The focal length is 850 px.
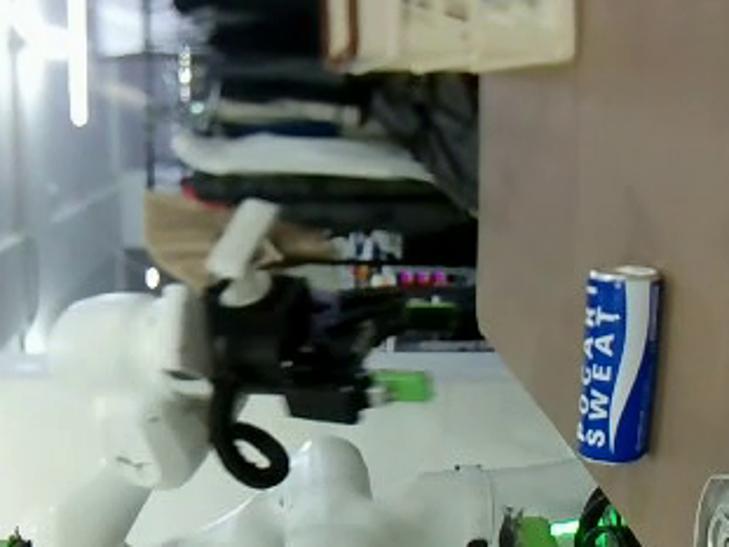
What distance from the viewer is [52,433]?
1805 mm

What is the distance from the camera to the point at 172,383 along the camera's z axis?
639 millimetres

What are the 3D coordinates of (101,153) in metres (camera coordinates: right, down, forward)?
(-1.428, -0.662, 4.485)

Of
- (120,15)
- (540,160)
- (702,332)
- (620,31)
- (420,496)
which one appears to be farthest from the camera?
(120,15)

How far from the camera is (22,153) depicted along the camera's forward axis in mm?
3576

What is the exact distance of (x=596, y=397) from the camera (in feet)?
1.85

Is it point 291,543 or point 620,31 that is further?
point 291,543

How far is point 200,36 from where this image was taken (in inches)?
76.73

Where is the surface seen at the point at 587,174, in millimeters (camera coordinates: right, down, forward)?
(194, -84, 720)

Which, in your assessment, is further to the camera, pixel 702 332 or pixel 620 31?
pixel 620 31

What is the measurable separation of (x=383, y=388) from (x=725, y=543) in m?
0.39

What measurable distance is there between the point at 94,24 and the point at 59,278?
1.26 m

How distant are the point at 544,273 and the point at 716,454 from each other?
0.39 meters

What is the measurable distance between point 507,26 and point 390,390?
346mm

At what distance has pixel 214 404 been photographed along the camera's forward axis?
650 mm

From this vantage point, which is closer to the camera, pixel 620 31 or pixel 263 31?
pixel 620 31

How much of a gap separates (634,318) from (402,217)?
54.90 inches

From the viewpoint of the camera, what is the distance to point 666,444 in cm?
54.8

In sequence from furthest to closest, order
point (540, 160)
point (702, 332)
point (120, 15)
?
point (120, 15) → point (540, 160) → point (702, 332)

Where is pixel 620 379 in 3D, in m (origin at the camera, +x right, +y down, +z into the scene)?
(0.171, 0.069, 0.549)

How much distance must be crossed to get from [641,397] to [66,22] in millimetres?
3755

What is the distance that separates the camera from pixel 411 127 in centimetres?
192.6

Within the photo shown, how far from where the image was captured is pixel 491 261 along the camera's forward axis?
3.591 ft
